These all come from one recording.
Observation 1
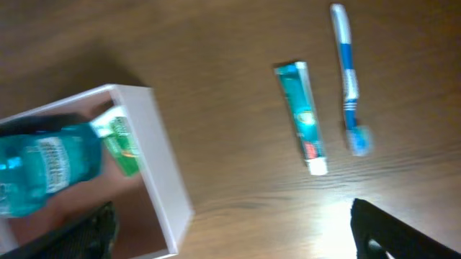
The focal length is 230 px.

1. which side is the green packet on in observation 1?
left
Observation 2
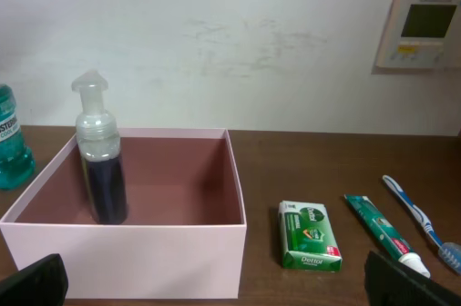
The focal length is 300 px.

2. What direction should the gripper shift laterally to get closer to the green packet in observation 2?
right
